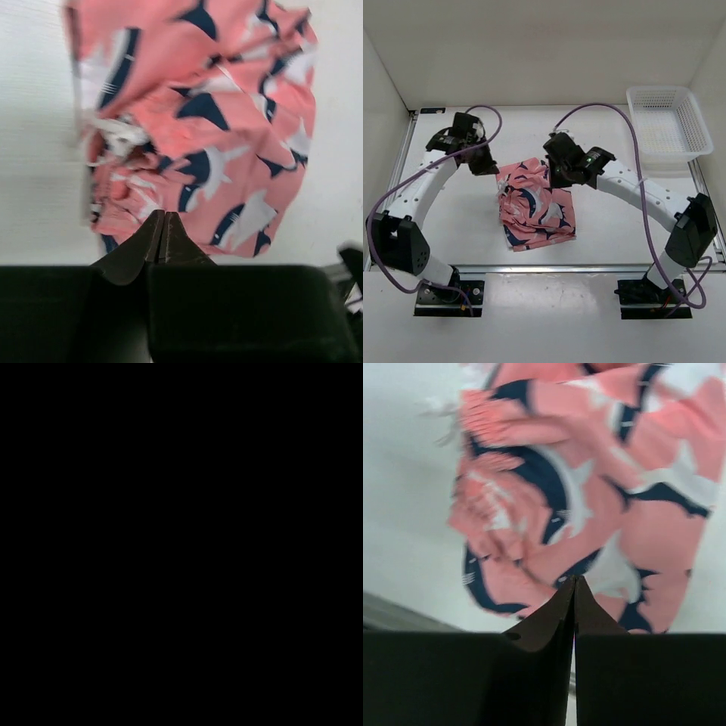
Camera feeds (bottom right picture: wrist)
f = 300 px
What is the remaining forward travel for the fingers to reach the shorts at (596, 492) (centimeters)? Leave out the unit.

13.5

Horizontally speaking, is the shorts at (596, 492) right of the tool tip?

yep

